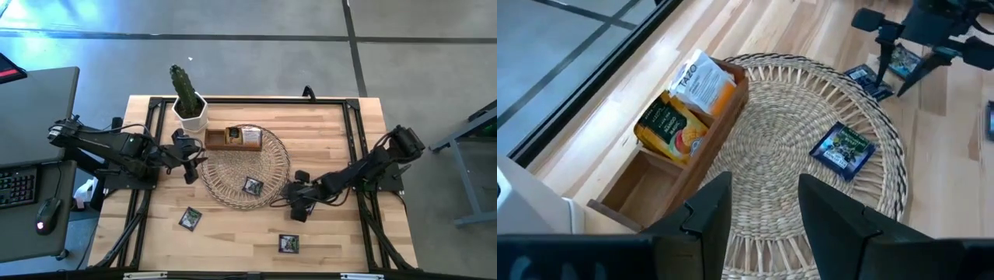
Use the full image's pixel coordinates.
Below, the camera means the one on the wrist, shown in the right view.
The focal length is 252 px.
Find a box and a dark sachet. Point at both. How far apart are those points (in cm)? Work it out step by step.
Box: at (673, 163), depth ≈ 29.2 cm
Dark sachet: at (844, 149), depth ≈ 33.7 cm
Difference across the image ≈ 21.7 cm
Depth difference = 33.7 − 29.2 = 4.5 cm
Distance = √(difference across the image² + depth difference²) = √(21.7² + 4.5²) = 22.2 cm
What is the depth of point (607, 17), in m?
2.048
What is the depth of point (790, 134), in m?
0.358
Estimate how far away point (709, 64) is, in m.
0.332
